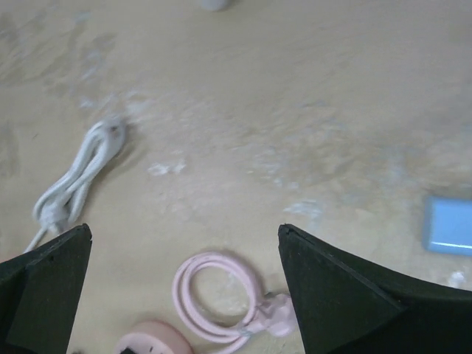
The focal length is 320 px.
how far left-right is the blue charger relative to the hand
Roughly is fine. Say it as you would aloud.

right by two hundred two millimetres

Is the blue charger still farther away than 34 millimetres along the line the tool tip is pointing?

yes

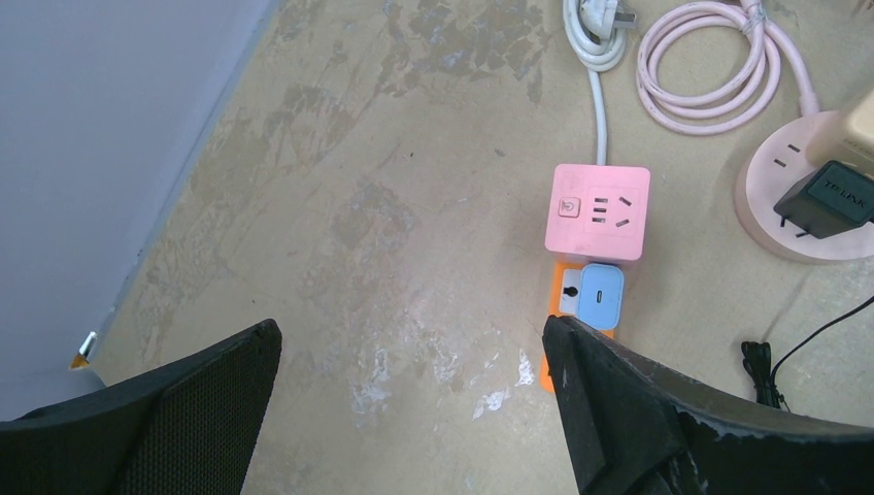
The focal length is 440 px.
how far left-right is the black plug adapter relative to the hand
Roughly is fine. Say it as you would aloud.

right by two hundred twenty-six millimetres

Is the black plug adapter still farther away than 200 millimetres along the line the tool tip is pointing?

no

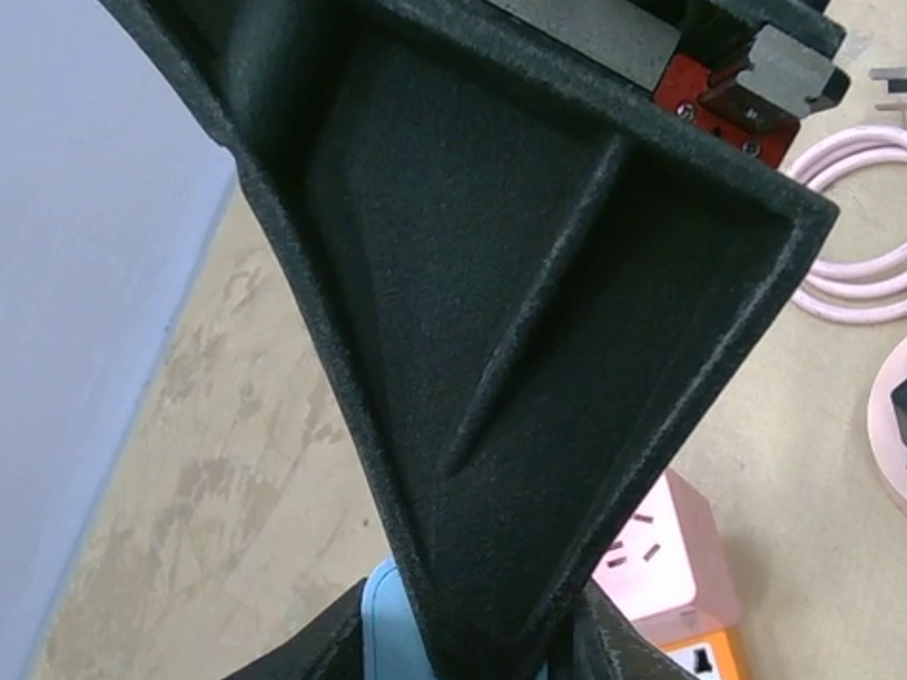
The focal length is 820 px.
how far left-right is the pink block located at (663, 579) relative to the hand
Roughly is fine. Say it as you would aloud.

right by sixty millimetres

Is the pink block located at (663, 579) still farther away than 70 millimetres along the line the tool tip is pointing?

yes

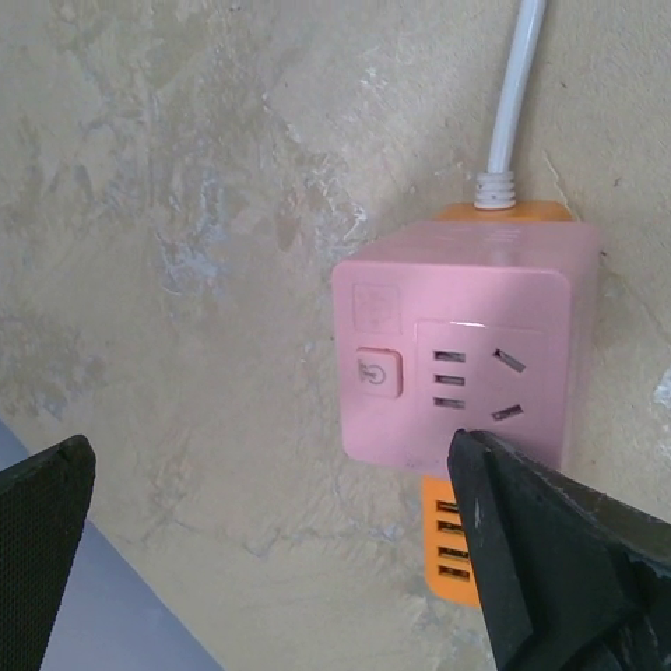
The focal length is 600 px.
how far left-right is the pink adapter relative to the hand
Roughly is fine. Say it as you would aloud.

right by forty-three millimetres

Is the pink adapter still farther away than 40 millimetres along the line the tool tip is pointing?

no

